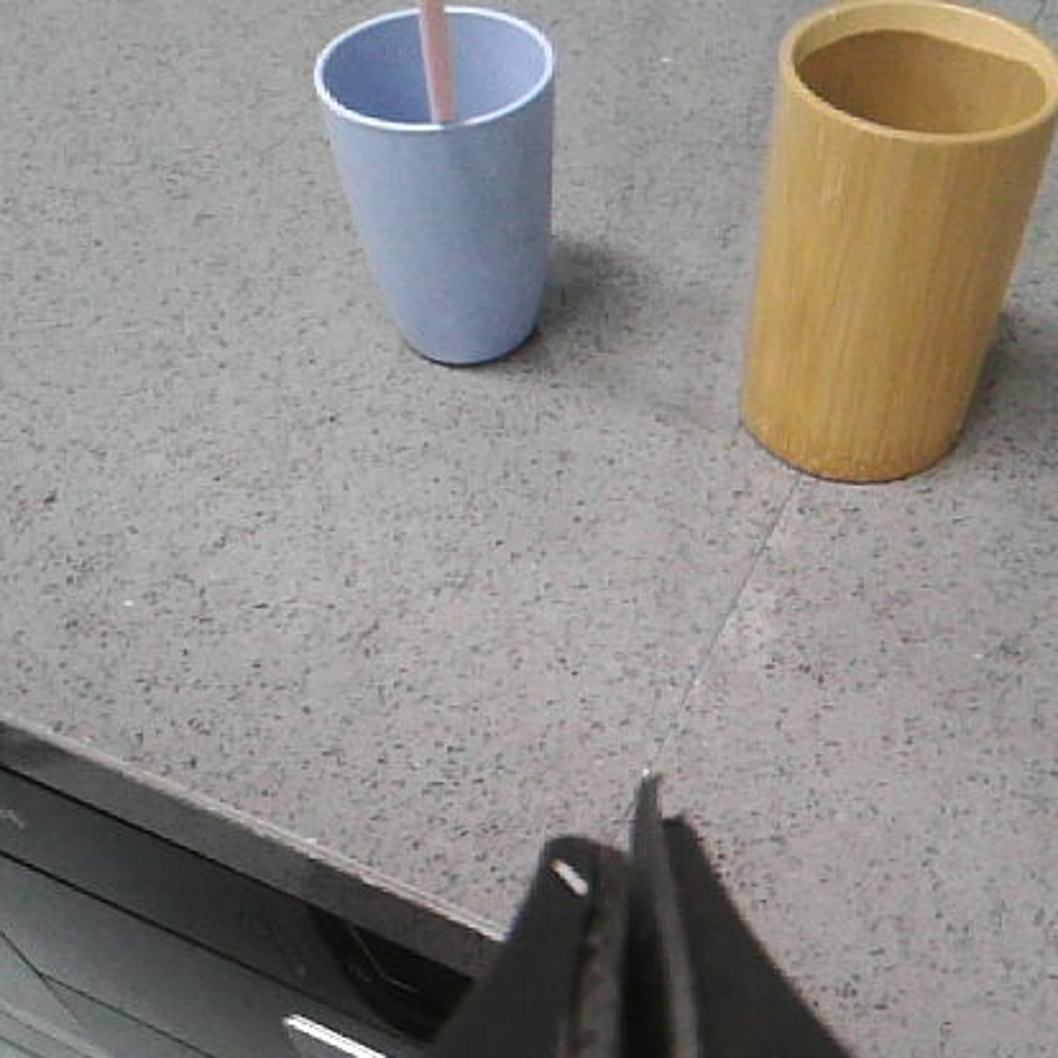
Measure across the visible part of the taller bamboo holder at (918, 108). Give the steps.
True size ~ 7.6 cm
Opposite edges: (763, 226), (1015, 254)
Size in the image = sqrt((1015 - 763)**2 + (254 - 226)**2) = 254 px
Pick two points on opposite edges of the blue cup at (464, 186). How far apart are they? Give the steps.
True size ~ 6.9 cm
Opposite edges: (343, 186), (550, 186)
Size in the image = 550 - 343 = 207 px
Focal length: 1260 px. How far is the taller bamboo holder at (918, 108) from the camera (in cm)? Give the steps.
Depth = focal length * true size / size in the image = 1260 * 7.6 / 254 = 37.7 cm
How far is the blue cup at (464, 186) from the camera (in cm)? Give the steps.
Depth = focal length * true size / size in the image = 1260 * 6.9 / 207 = 42.0 cm
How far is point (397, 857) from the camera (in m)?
0.347
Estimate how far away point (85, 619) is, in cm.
40.1
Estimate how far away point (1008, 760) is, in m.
0.366
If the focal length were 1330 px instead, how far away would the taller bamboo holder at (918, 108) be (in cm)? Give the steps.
Depth = focal length * true size / size in the image = 1330 * 7.6 / 254 = 39.8 cm
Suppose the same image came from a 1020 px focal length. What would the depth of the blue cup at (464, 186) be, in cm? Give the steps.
Depth = focal length * true size / size in the image = 1020 * 6.9 / 207 = 34.0 cm
